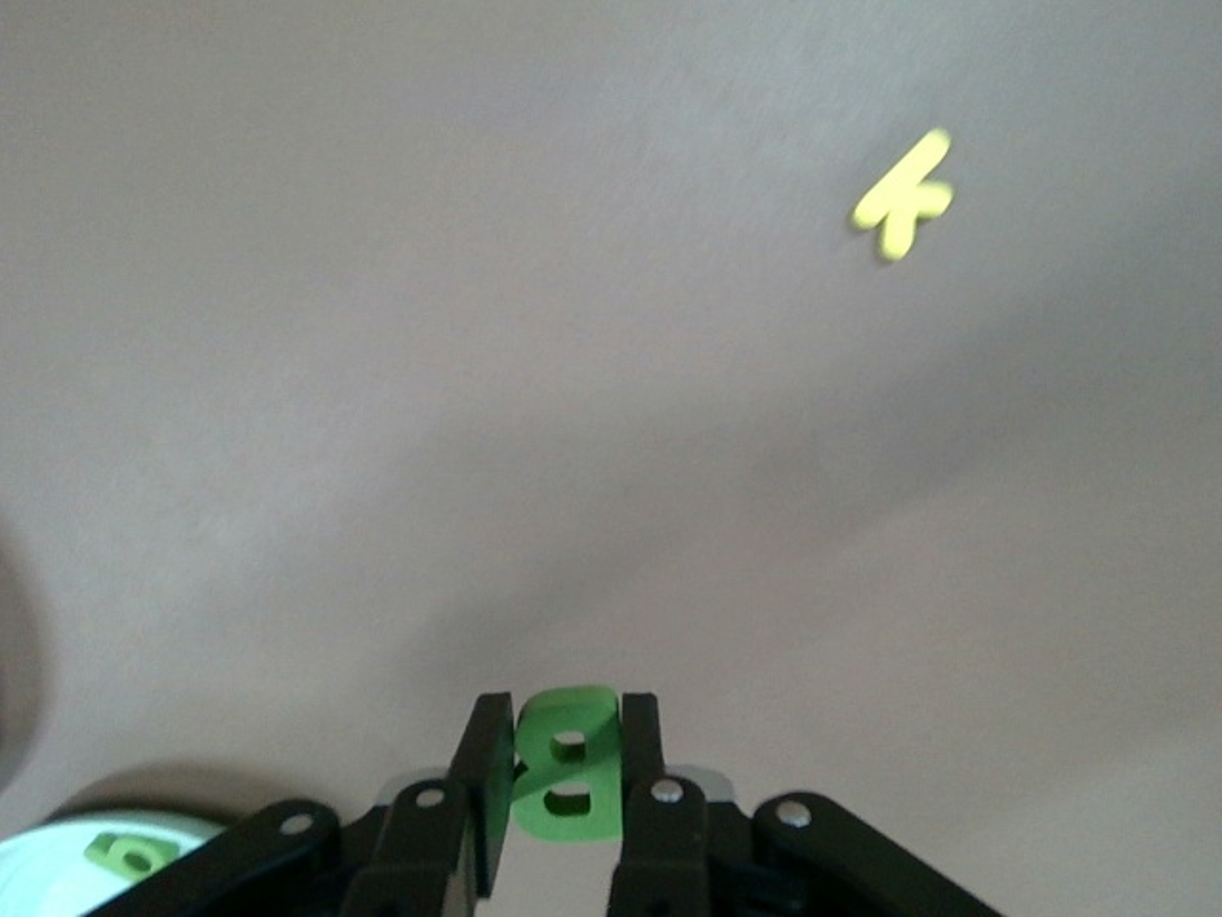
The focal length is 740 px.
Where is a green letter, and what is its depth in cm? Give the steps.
Location: (571, 774)
Edge pixels: (567, 688), (567, 841)
Size in the image = 841 − 688 = 153 px
Physical size ≈ 3.1 cm
Depth = focal length × physical size ÷ size in the image = 740 × 3.1 ÷ 153 = 15.0 cm
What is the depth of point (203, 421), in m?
0.267
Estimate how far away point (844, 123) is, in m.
0.233
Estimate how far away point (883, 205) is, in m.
0.230
